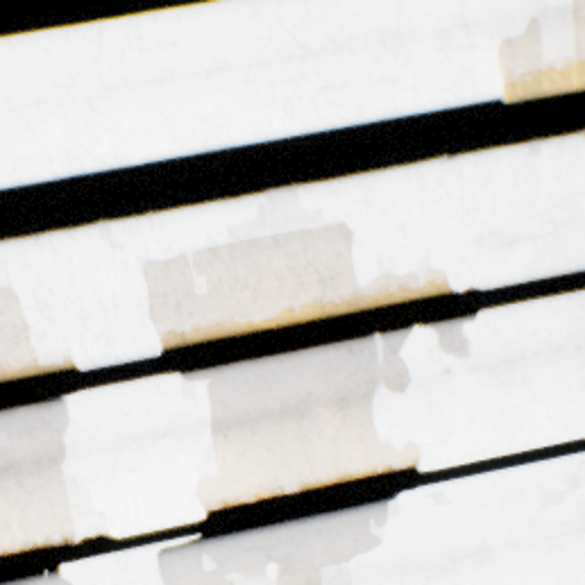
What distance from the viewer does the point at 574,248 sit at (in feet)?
3.62

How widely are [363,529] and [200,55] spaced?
66 centimetres

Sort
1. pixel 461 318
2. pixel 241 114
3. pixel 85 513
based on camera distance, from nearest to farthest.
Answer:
pixel 85 513
pixel 241 114
pixel 461 318

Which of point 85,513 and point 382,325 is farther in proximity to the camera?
point 382,325

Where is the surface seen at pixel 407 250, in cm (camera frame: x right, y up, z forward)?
(14, 4, 104)

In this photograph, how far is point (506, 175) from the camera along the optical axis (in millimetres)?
1075

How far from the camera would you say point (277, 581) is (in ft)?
3.23

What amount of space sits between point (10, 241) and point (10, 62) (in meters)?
0.20

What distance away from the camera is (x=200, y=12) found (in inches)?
37.8

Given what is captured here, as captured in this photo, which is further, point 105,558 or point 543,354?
point 543,354

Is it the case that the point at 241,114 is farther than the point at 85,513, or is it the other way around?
the point at 241,114

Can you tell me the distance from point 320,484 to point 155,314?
33 centimetres

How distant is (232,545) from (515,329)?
488 millimetres

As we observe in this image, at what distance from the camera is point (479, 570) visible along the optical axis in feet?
3.51

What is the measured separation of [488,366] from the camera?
1.07 m

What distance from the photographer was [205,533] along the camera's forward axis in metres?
0.95

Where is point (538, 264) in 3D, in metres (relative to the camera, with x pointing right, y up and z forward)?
(0.32, 0.02, 1.09)

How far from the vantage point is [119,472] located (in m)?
0.92

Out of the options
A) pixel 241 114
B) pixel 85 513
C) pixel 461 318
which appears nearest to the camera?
pixel 85 513

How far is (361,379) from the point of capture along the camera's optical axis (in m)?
1.02

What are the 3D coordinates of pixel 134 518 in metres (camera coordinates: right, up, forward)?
(-0.21, -0.30, 0.93)

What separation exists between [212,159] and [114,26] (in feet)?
0.63

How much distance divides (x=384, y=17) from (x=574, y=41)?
254mm
